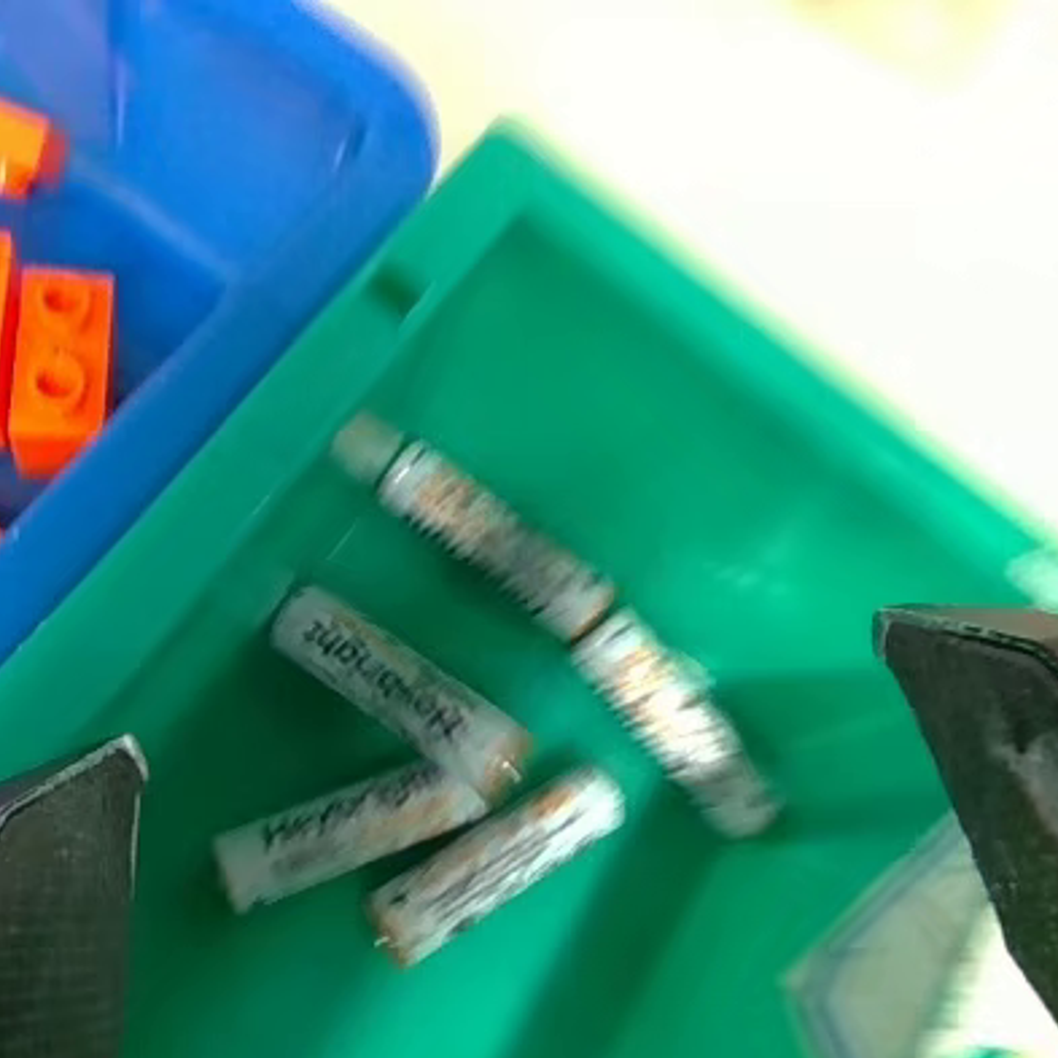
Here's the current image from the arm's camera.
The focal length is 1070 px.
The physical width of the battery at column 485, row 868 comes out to 0.6 inches.
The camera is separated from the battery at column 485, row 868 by 7.7 inches.
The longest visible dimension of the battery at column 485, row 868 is 2.1 inches.
